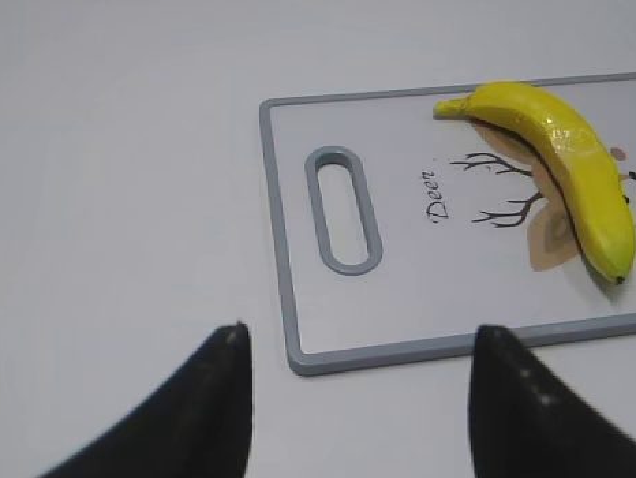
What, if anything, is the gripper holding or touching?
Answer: The gripper does not appear to be holding or touching anything.
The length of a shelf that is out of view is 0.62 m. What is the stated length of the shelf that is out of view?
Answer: The stated length of the shelf is 0.62 m.
How far from the slot handle @ <343, 205> is the spot at pixel <306, 86>? Roughly is fine.
Answer: 127 mm
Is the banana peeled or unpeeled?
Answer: Unpeeled
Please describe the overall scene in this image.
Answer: A white board with a grey border and a slot-shaped opening lies on a plain, pale surface, and a yellow banana rests on its decorated side. The board bears printed text and a partly covered picture with dark, branching antlers. Two dark, blurred gripper fingers are visible at the lower edge of the view.
The board @ <284, 234> is how far from the camera? Roughly is fine.
Answer: 430 mm
